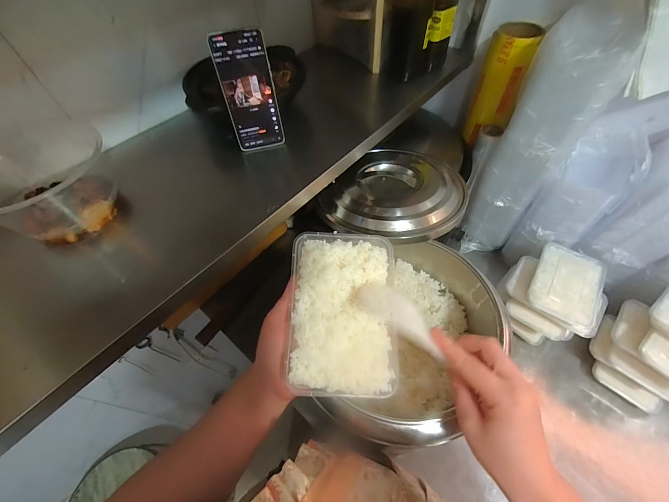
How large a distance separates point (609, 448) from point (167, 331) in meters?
1.057

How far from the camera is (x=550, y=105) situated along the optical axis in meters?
0.489

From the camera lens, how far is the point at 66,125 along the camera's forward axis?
0.457 meters

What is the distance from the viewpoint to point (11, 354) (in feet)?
1.114

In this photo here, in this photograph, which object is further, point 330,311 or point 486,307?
point 486,307

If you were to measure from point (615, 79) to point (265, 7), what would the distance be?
2.031 feet

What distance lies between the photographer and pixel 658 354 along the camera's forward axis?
1.638ft

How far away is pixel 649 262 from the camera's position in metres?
0.571

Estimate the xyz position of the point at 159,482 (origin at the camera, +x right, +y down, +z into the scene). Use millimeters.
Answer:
(-168, 222, 283)

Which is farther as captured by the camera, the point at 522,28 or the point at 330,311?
the point at 522,28

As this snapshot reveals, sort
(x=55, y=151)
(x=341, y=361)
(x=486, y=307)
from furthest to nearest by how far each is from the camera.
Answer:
(x=55, y=151) > (x=486, y=307) > (x=341, y=361)

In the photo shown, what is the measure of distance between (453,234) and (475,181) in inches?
5.61

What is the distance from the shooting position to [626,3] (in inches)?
17.98

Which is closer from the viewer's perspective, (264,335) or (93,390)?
(264,335)

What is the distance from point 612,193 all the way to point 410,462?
2.060 ft

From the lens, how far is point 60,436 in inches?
30.27

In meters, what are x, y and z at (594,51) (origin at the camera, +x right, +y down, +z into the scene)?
(0.364, -0.278, 0.410)

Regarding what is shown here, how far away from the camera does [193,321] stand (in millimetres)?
944

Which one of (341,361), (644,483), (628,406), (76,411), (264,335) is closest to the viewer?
(341,361)

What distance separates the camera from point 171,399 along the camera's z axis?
1.044 m

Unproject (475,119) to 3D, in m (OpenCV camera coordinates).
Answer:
(0.331, -0.307, 0.688)

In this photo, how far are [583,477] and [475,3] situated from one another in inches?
36.55

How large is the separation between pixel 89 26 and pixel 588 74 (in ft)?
2.603
